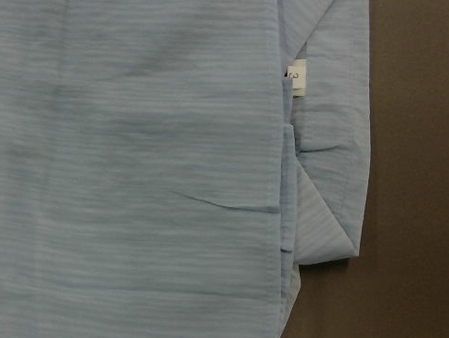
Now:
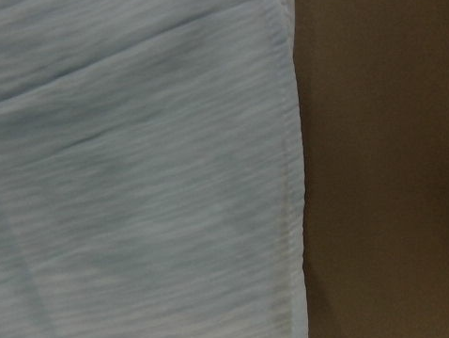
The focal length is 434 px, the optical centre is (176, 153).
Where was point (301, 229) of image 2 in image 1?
out of view
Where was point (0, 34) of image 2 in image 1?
[84, 242]
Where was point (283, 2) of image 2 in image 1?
[282, 306]
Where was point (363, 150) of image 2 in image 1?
out of view
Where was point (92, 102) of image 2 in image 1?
[127, 318]
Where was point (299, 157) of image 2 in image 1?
out of view
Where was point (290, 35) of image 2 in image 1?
[279, 332]
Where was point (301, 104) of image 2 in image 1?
out of view
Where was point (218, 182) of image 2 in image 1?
out of view
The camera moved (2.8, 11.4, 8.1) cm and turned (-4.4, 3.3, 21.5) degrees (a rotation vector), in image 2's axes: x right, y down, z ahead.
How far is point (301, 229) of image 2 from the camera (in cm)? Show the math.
In image 1: out of view, so can't triangulate
Depth: about 19.0 cm
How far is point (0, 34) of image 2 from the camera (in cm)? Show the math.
In image 1: (84, 242)
Lens distortion: small
Corrected for the turn = (84, 242) rotated by (4.4, -3.3, -21.5) degrees = (93, 241)
Shift in y = 241 - 34 = 207 px
Pixels from centre = 241 - 153 = 88 px
Depth = (focal length * move down - pixels from centre * move ahead) / shift = (434 * 11.4 - 88 * 8.1) / 207 = (4947.6 - 712.8) / 207 = 4234.8 / 207 = 20.5 cm
